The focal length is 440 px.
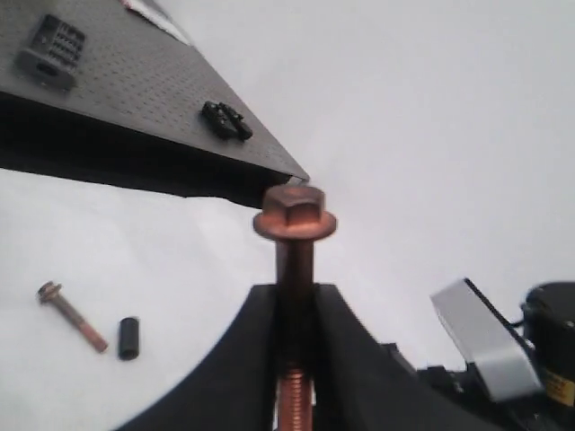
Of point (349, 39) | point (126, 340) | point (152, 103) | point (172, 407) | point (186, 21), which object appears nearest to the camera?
point (172, 407)

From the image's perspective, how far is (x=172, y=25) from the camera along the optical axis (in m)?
1.240

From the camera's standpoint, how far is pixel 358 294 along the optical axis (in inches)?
30.99

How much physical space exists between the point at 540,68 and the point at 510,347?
64.9 centimetres

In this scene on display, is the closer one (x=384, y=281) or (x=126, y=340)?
(x=126, y=340)

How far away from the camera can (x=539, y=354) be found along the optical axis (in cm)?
22.4

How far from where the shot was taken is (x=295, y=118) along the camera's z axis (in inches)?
40.06

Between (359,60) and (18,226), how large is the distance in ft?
2.368

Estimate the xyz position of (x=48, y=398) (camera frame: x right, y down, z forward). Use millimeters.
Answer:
(-168, 141, 313)

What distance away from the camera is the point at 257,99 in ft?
3.592

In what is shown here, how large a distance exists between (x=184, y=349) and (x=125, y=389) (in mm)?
79

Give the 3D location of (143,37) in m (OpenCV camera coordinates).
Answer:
(-0.318, -0.351, 0.984)

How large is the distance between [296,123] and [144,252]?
59.2 cm

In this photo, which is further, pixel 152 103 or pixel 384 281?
pixel 384 281

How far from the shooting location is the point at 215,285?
54.0 centimetres

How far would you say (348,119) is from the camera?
3.064 ft

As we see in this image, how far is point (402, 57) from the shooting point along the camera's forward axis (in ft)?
2.868

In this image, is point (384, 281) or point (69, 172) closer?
point (69, 172)

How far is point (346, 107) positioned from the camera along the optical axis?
3.082 ft

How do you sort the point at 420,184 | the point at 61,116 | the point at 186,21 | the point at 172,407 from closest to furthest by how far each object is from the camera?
the point at 172,407 < the point at 61,116 < the point at 420,184 < the point at 186,21

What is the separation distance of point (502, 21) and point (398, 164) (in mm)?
298

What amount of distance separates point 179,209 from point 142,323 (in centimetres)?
23.0

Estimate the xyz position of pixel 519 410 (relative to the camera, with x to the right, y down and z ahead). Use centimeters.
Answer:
(11.7, 10.8, 22.5)
